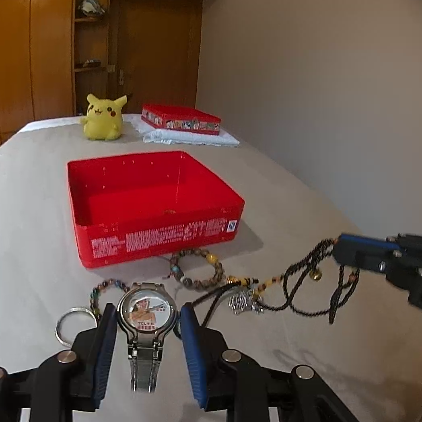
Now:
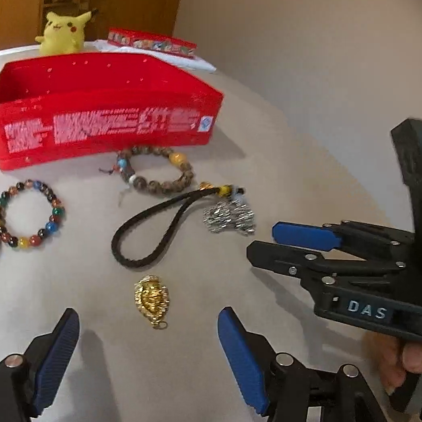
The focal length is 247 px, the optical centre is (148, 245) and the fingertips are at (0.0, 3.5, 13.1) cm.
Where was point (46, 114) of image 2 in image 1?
[121, 233]
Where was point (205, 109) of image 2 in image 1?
[231, 216]
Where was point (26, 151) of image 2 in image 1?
[105, 257]
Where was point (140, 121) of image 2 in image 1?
[185, 232]
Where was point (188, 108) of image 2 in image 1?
[218, 218]
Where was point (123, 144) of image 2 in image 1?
[174, 249]
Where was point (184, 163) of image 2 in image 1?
[217, 262]
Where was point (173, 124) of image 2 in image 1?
[208, 230]
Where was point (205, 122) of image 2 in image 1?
[231, 224]
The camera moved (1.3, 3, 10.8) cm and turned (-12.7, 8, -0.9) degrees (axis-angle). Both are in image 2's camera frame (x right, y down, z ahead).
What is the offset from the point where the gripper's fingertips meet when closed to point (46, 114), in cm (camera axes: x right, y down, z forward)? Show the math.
Same point in image 1: (121, 233)
Lens distortion: too large to triangulate
Depth ~ 17.3 cm
Right of the camera ~ -8.6 cm
Down from the camera ~ -11.1 cm
Offset = (right, down, depth) - fingertips = (-8.6, -11.1, 17.3) - (0.0, 3.5, 13.1) = (-8.6, -14.6, 4.2) cm
Is that point where the fingertips would close? no
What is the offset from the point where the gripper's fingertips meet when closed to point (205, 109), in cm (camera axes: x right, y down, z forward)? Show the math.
Same point in image 1: (231, 216)
Lens distortion: too large to triangulate
Depth ~ 23.5 cm
Right of the camera ~ 6.2 cm
Down from the camera ~ -14.9 cm
Offset = (right, down, depth) - fingertips = (6.2, -14.9, 23.5) - (0.0, 3.5, 13.1) = (6.2, -18.4, 10.4) cm
Is that point where the fingertips would close? no
